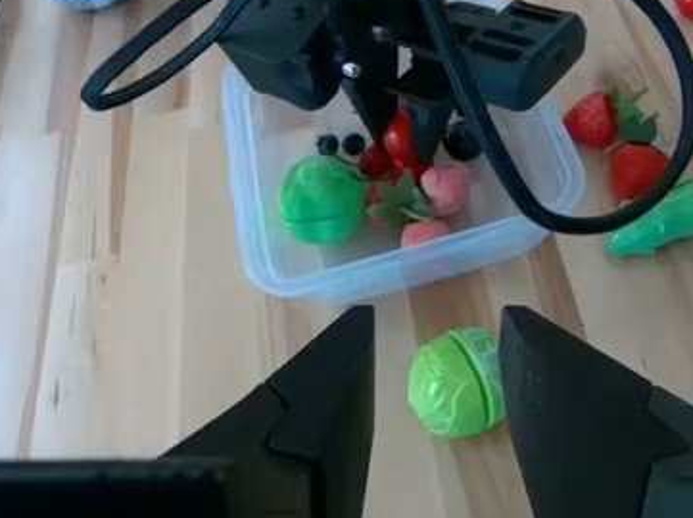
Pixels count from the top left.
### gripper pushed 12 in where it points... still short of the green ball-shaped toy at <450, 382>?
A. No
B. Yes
A

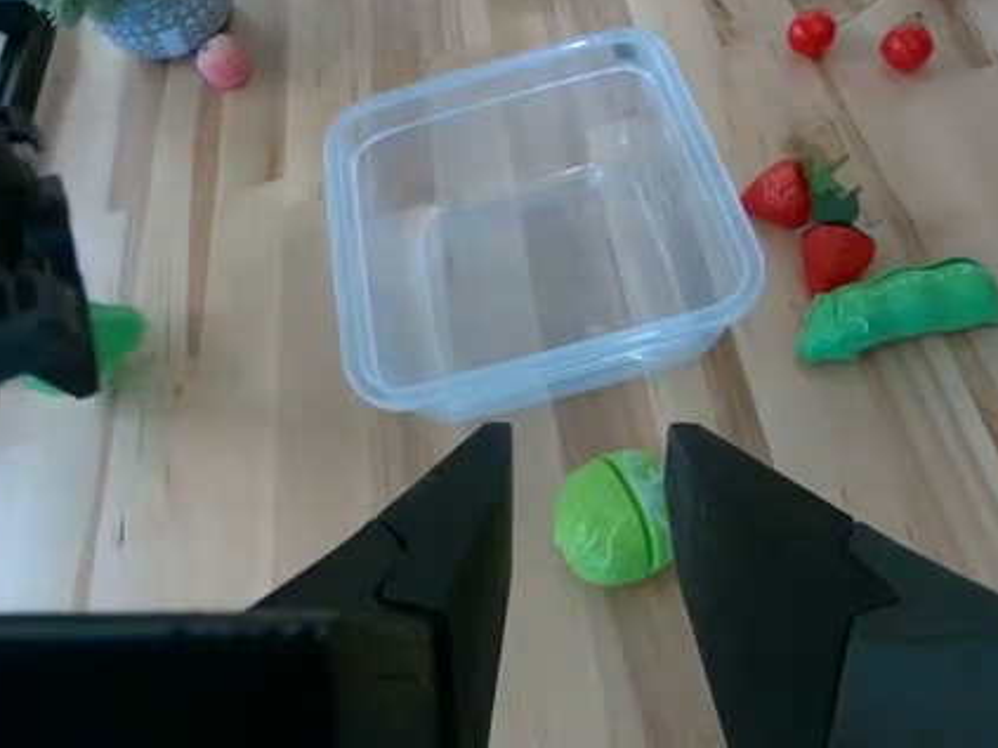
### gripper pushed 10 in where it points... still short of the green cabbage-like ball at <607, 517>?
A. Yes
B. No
B

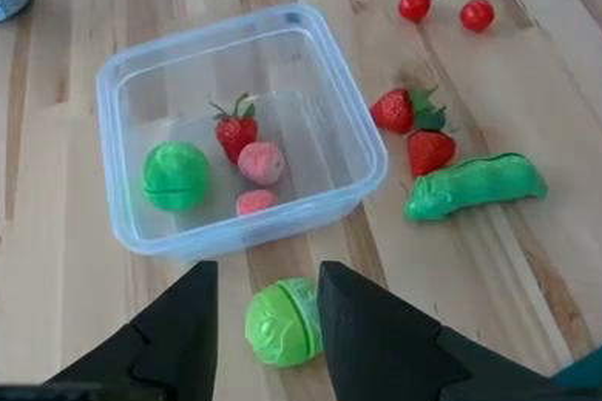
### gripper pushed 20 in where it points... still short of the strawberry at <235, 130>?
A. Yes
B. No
B

